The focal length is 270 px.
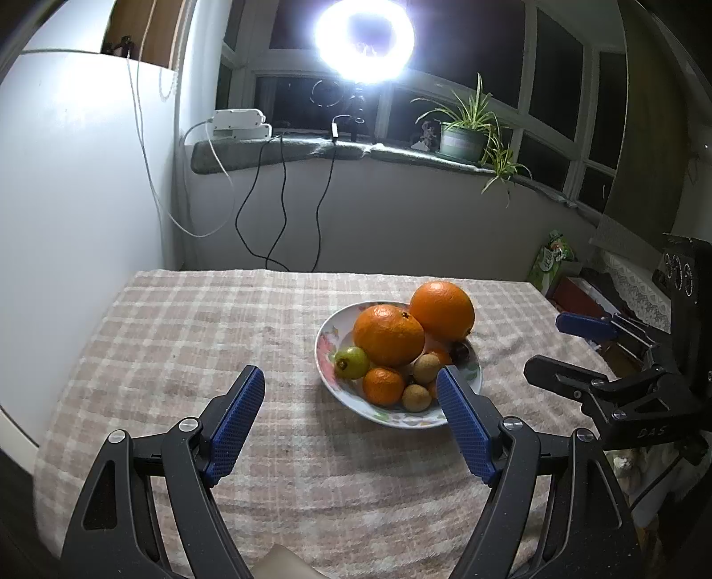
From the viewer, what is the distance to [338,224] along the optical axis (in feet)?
2.233

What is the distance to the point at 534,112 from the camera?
1155 millimetres

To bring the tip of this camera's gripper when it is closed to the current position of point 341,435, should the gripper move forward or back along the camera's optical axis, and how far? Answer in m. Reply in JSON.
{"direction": "forward", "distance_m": 0.087}

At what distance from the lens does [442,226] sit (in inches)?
28.76

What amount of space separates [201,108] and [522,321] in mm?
945

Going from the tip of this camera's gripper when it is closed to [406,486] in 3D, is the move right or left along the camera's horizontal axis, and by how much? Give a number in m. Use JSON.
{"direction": "right", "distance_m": 0.046}

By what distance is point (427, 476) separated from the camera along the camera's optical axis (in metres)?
0.188

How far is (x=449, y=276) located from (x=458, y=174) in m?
0.329

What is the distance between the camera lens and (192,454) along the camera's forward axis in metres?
0.060

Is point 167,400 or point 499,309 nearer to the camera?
point 167,400

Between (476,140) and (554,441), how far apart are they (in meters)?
0.805

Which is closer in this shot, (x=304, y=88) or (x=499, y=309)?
(x=499, y=309)

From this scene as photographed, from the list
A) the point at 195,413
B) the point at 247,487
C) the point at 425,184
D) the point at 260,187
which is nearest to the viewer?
the point at 247,487

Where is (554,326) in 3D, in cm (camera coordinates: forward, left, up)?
(39.9, -37.5, -5.6)

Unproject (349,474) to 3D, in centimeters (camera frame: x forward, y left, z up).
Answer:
(18.8, 0.1, -14.4)

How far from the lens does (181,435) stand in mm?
64

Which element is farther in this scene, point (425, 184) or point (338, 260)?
point (338, 260)

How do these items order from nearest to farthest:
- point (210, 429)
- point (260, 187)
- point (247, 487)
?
1. point (210, 429)
2. point (247, 487)
3. point (260, 187)

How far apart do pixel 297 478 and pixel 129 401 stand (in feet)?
0.618

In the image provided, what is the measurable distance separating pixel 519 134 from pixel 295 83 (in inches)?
53.06

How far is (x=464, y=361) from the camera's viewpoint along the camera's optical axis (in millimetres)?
272

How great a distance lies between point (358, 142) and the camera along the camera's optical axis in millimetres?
655

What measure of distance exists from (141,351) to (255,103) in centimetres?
132.1

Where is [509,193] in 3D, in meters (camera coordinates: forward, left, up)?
(0.697, -0.488, 0.314)

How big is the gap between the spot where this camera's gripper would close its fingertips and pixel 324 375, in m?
0.114

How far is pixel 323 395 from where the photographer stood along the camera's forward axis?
25.4cm

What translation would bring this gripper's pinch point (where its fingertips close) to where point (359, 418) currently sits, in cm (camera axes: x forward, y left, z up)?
(10.4, -0.8, -7.8)
